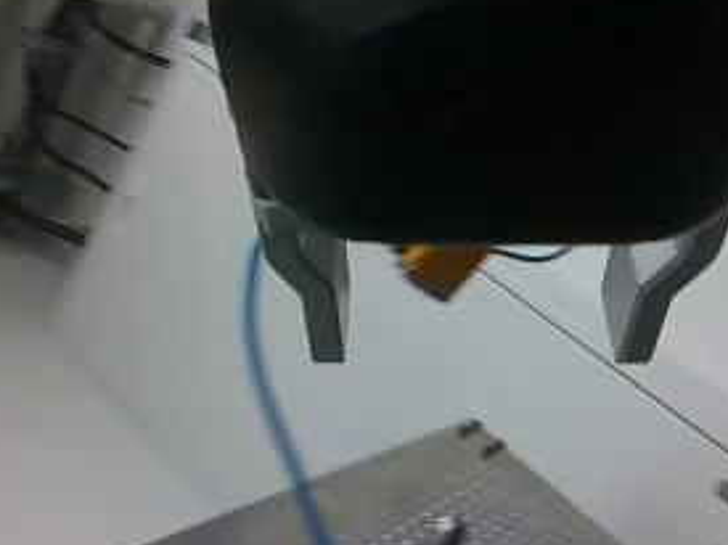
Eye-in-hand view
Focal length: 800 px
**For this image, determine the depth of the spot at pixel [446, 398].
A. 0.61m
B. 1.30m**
B.

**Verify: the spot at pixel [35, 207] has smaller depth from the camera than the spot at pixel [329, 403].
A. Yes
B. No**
B.

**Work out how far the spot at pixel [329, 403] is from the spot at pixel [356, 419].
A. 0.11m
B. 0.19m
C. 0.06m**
C.

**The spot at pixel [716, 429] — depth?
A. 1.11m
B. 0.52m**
A.

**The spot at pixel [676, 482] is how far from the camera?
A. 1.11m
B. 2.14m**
A.

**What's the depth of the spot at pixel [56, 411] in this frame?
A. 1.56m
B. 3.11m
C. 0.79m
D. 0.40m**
A.

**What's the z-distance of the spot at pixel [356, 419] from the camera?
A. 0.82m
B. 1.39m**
B.

